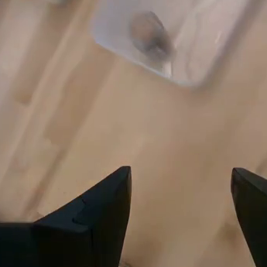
Query: Which one's nearer, the small grey-brown jar at (148, 32) or the point at (77, 74)? Tell me briefly.
Result: The small grey-brown jar at (148, 32).
Query: Say the depth of the point at (158, 231). Use cm. Tell me briefly.
Result: Looks like 33.4 cm.
Query: Let me know whether the point at (101, 213) is farther from the camera than 10 cm.
Result: No
Query: Which lies at the greater depth: the point at (154, 69) or the point at (36, 24)? Tell me briefly.
Result: Looks like the point at (36, 24).
Query: How far is the point at (101, 213) from the point at (158, 231) in cm? Tell me briefly.
Result: Roughly 29.2 cm.
